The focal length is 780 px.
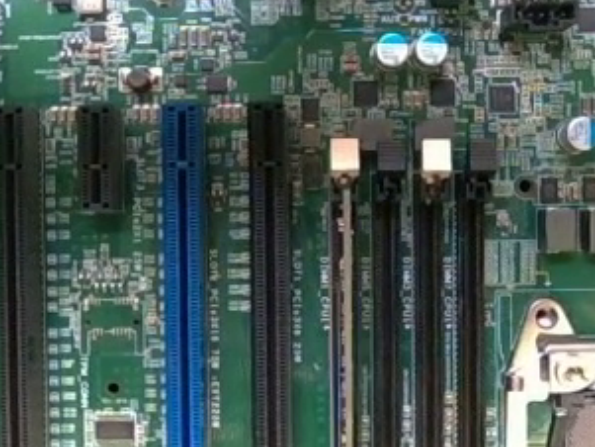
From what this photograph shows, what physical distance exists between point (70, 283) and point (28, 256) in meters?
0.01

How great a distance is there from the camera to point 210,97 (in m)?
0.19

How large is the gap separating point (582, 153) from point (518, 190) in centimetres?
1.7

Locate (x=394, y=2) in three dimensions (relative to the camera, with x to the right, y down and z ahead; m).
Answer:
(0.024, -0.055, 0.191)

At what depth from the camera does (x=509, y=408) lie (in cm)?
19.2

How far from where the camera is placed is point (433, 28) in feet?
0.63

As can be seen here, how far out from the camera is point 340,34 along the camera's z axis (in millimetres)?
192

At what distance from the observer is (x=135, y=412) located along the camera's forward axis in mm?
194

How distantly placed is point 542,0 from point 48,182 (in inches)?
5.11

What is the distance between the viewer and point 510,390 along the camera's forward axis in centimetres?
18.9

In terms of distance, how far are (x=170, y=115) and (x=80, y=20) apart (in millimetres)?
36

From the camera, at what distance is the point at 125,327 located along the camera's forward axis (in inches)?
7.64

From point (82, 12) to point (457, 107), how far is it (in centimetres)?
9.6

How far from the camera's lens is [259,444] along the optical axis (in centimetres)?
18.5

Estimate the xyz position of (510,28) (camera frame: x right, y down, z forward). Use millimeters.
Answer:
(52, -47, 187)

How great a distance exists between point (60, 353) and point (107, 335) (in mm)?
13

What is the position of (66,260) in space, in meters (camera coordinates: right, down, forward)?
(-0.058, 0.009, 0.194)

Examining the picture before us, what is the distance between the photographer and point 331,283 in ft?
0.63
